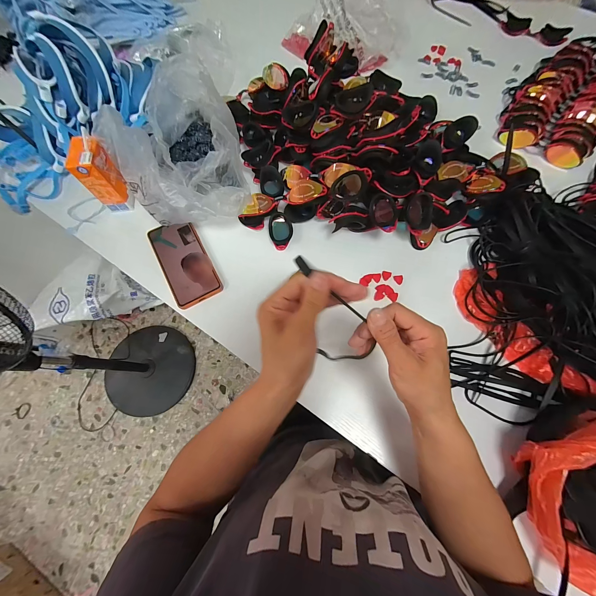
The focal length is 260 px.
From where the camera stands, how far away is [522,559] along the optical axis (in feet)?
0.811

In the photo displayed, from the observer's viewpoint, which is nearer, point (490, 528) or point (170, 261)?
point (490, 528)

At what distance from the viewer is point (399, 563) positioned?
18.6cm

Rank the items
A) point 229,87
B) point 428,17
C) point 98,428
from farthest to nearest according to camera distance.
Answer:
1. point 98,428
2. point 428,17
3. point 229,87

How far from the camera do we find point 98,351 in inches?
47.09

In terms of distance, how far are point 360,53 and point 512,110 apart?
1.129ft

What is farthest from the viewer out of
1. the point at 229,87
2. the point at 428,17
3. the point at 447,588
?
the point at 428,17

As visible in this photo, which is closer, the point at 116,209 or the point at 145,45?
the point at 116,209

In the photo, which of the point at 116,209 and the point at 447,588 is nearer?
the point at 447,588

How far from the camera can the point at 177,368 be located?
1.135 meters

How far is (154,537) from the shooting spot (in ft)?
0.771

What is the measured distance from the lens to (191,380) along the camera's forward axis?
113.5 cm

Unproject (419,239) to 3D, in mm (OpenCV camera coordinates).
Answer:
(209, -101, 450)

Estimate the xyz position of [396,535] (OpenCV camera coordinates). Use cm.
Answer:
(7.6, 18.5, 20.3)

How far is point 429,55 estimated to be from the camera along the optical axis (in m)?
0.641

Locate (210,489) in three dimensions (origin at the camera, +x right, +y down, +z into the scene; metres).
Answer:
(-0.086, 0.189, 0.257)

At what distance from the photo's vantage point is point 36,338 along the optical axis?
114.3 cm

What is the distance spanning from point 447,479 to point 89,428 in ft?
4.581

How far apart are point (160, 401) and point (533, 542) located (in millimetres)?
1186

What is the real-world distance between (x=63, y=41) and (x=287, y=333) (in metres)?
0.658

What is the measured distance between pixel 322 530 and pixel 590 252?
545 millimetres

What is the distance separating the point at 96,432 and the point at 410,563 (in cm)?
133.2

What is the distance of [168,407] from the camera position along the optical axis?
1.108 meters
